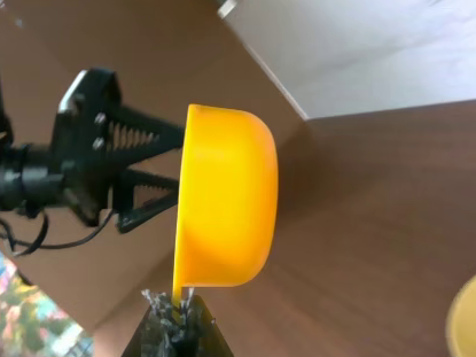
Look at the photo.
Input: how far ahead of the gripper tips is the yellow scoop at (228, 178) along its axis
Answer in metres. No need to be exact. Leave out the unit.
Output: 0.02
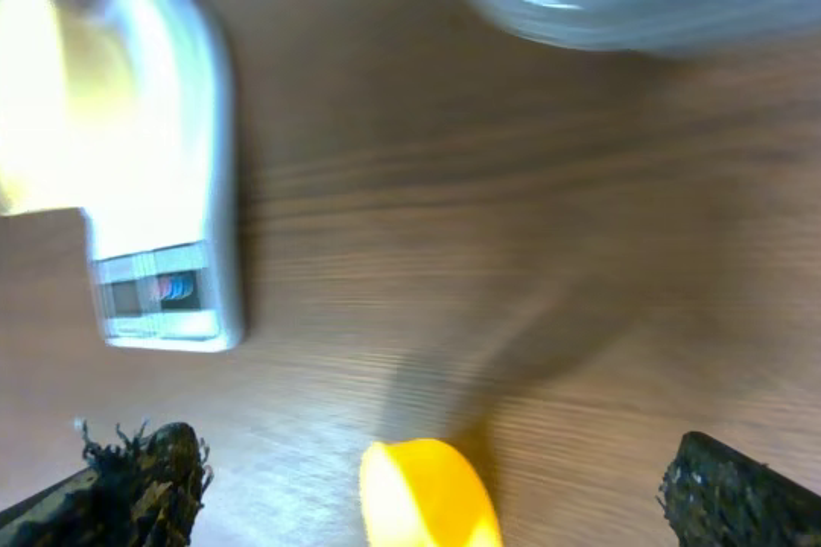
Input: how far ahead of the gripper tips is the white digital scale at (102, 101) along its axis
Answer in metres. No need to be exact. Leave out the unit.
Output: 0.19
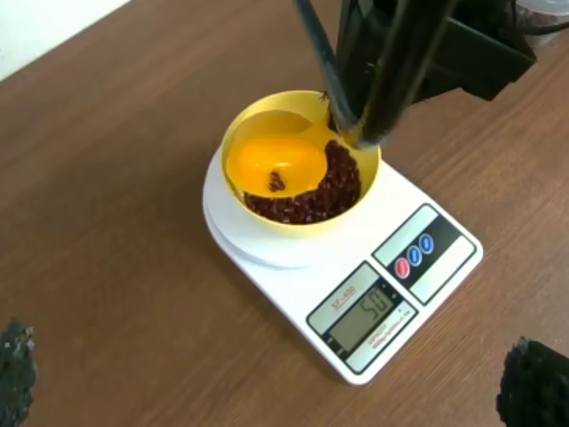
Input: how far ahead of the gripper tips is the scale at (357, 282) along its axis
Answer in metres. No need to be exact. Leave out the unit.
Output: 0.25
